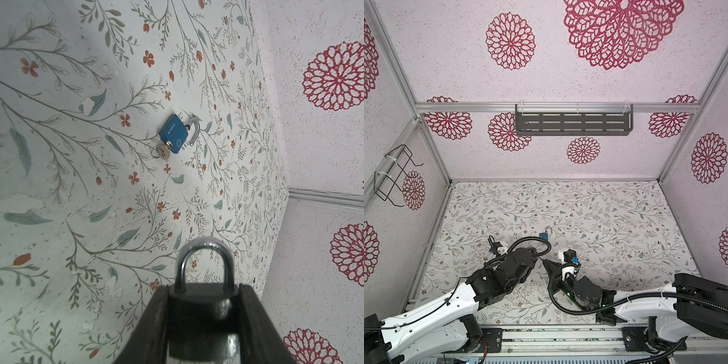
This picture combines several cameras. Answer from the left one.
In this image, the depth of the black padlock seen at column 201, row 304 is roughly 3.1 inches.
The distance of the black padlock seen at column 201, row 304 from the spot at column 288, row 346 is about 29.1 inches.
Between the spot at column 84, row 184 and the spot at column 248, row 262, the distance is 19.2 inches.
